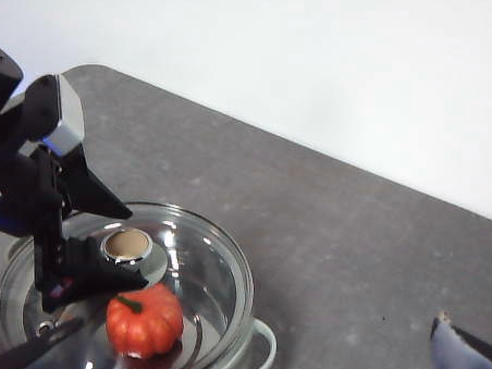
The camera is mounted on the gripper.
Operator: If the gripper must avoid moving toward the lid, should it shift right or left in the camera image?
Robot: right
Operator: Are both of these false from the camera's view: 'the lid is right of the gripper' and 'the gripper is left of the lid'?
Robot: yes
